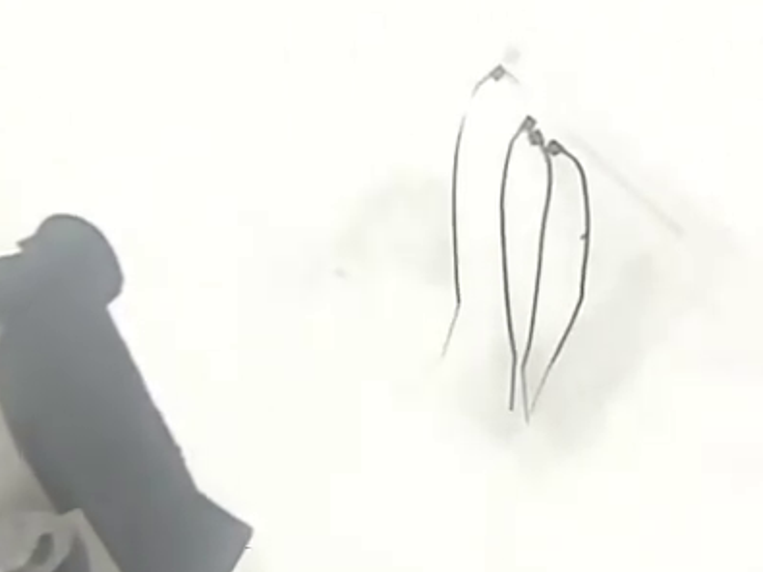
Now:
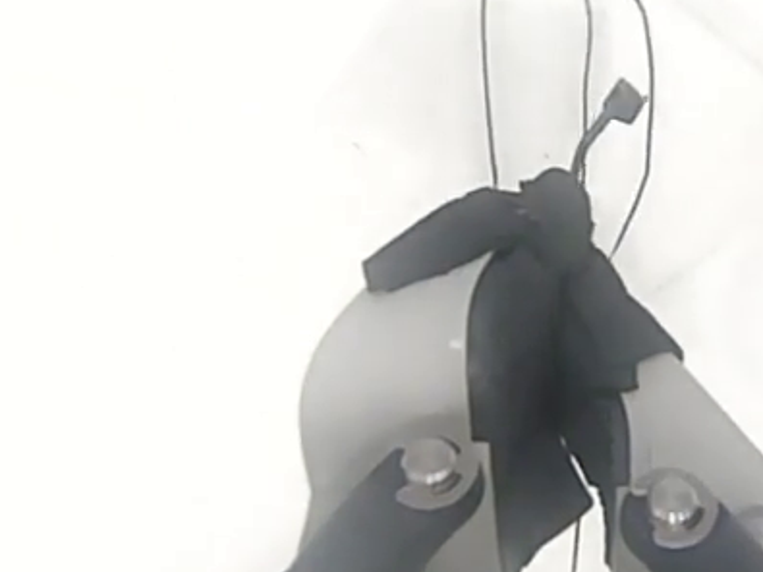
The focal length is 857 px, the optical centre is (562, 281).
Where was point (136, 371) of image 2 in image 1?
hidden
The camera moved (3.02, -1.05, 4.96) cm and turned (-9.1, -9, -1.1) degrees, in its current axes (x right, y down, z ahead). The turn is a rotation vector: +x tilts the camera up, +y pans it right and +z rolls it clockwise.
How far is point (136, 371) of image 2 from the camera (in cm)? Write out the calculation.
Same point in image 1: hidden, so can't triangulate
Depth ≈ 25.9 cm
